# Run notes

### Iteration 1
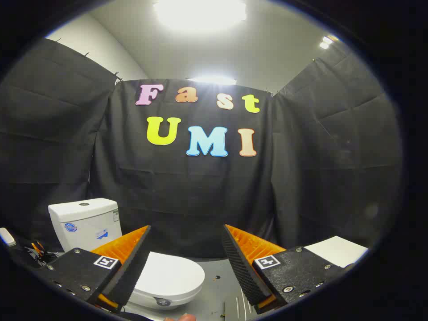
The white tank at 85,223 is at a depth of 34.2 centimetres.

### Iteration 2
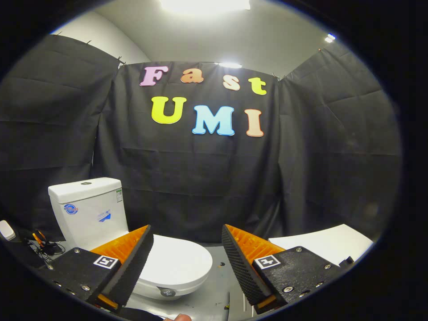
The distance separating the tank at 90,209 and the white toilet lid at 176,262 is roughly 42.5 centimetres.
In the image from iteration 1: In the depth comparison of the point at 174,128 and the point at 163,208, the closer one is the point at 163,208.
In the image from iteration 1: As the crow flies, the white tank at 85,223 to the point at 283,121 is 167.4 centimetres.

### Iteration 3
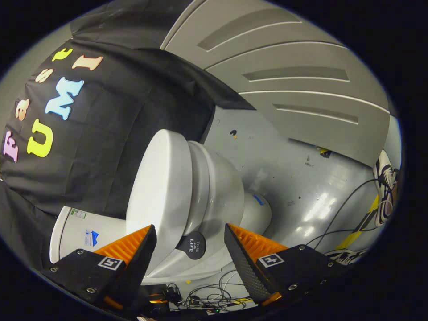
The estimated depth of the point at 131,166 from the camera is 96.4 centimetres.
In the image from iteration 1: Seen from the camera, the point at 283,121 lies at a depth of 124.4 centimetres.
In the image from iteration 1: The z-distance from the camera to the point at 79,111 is 79.4 centimetres.
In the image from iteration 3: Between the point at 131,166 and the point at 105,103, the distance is 61.6 centimetres.
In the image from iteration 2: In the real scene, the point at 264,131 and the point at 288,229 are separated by 101.9 centimetres, point to point.
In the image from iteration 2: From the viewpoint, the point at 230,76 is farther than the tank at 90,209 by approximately 94.0 centimetres.
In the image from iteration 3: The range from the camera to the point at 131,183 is 97.5 centimetres.
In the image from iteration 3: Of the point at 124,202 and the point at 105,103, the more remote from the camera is the point at 124,202.
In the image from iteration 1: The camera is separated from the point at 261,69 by 196.7 centimetres.
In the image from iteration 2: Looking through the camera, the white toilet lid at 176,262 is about 40.4 centimetres away.
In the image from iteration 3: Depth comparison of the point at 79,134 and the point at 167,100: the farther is the point at 167,100.
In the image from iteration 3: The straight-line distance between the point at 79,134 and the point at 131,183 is 62.8 centimetres.
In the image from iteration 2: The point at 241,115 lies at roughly 127.6 centimetres from the camera.
